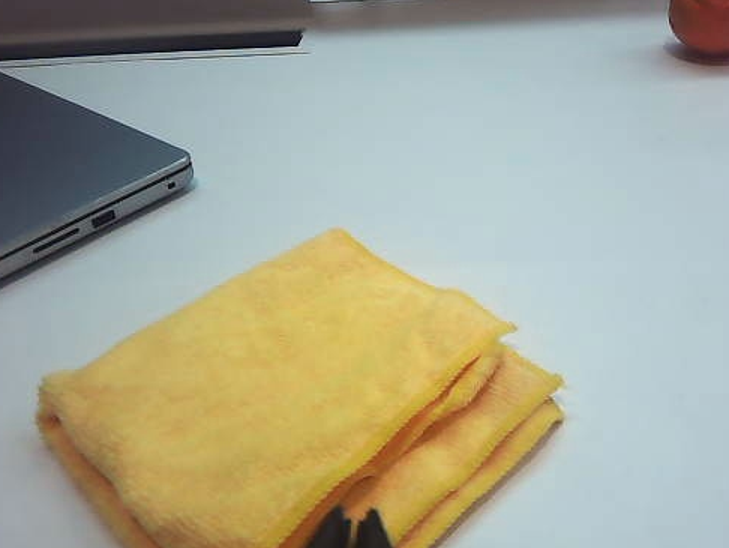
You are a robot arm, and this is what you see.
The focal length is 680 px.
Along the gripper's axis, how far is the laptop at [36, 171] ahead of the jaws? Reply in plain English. For the fingertips to be even with the laptop at [36, 171], the arm must advance 31.4 cm.
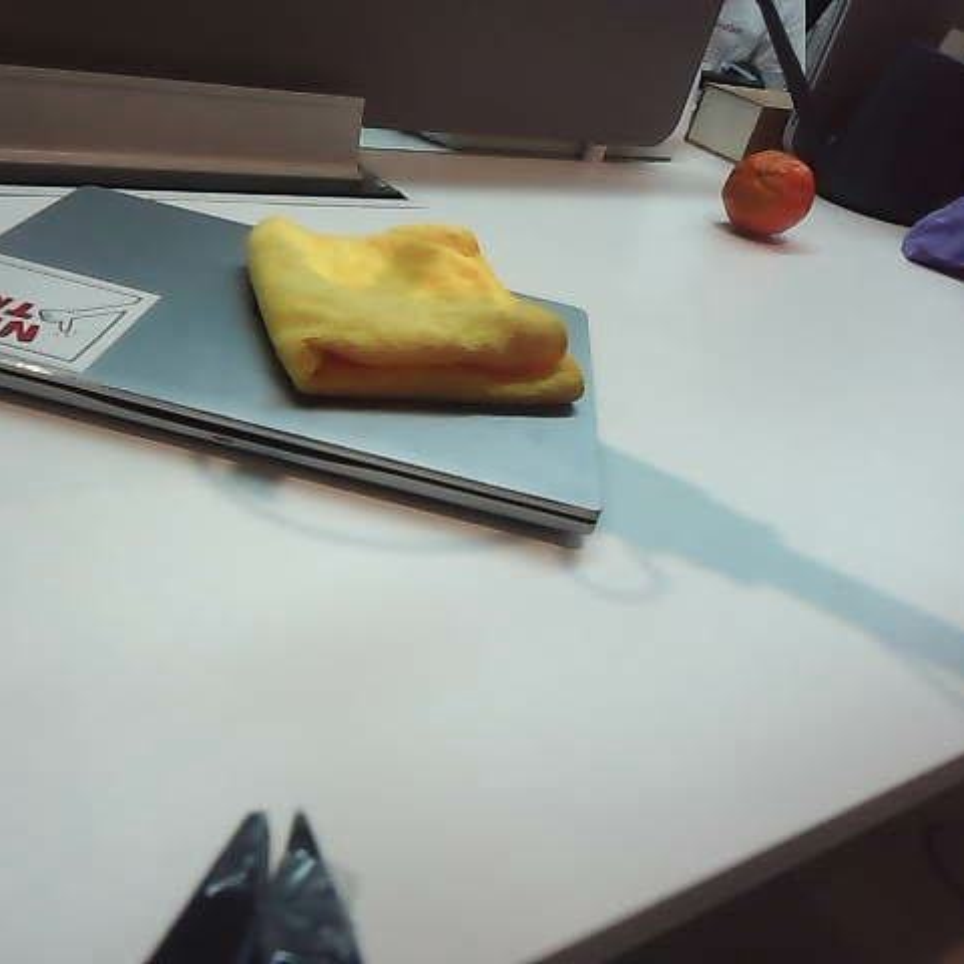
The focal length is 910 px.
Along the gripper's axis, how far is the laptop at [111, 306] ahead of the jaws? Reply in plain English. For the fingertips to be even with the laptop at [111, 306], the arm must advance 36.5 cm.
